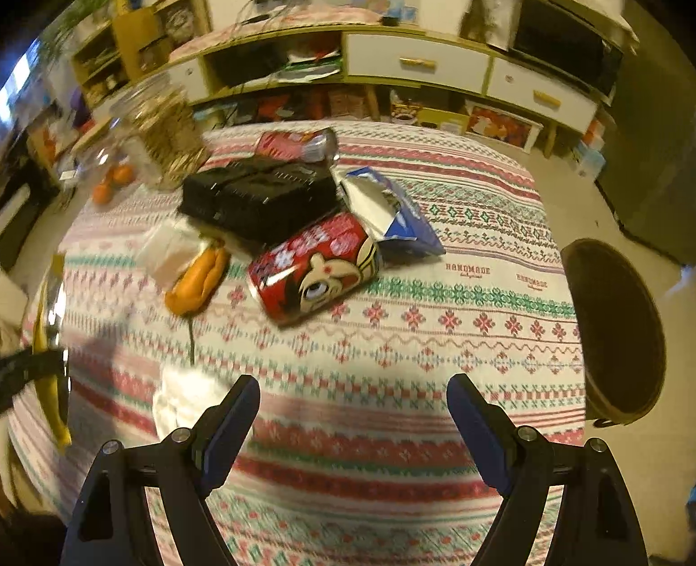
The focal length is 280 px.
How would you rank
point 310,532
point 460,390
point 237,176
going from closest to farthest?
1. point 460,390
2. point 310,532
3. point 237,176

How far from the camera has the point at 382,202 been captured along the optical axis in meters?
0.194

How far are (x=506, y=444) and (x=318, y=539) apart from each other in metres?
0.143

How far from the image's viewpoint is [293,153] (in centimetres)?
25.7

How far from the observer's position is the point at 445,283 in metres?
0.211

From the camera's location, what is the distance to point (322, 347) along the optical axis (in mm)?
188

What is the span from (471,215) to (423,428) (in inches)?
7.81

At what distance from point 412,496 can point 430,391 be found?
0.073m

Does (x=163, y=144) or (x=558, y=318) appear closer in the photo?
(x=558, y=318)

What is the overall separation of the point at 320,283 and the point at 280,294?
1.01 inches

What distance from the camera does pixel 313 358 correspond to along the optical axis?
0.605 ft

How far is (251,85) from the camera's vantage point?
78.1 cm

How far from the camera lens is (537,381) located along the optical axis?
168 mm

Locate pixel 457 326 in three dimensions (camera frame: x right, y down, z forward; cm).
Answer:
(8.1, 3.1, 19.2)

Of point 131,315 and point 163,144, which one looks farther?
point 163,144

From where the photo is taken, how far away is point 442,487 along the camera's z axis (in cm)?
13.4

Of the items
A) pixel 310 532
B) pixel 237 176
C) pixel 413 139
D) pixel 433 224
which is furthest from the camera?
pixel 413 139

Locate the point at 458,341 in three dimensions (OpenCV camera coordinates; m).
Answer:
(0.080, 0.042, 0.186)

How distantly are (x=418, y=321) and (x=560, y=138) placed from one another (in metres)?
1.322

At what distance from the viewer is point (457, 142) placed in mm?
319

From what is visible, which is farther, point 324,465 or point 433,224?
point 433,224

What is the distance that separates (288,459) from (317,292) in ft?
0.361

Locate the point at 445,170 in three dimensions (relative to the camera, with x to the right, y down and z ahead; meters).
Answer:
(0.110, -0.130, 0.284)
